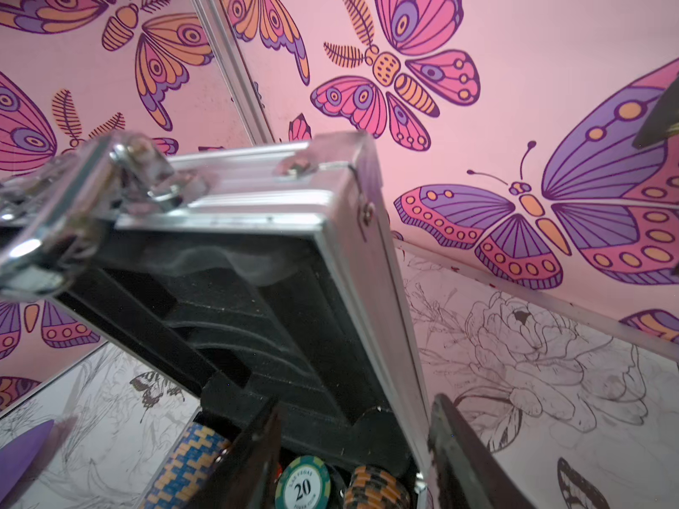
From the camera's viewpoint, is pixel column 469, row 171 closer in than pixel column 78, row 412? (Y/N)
Y
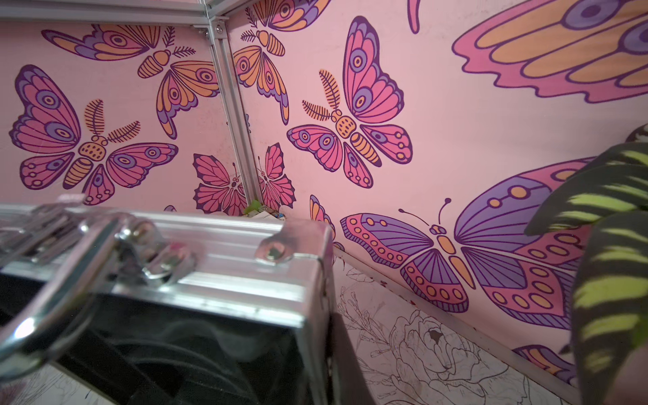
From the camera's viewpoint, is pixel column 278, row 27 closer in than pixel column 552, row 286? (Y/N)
N
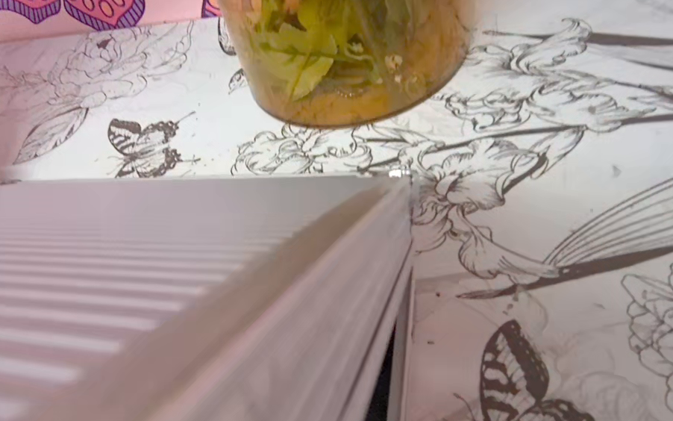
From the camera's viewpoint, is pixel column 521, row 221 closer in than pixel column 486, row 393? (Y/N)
N
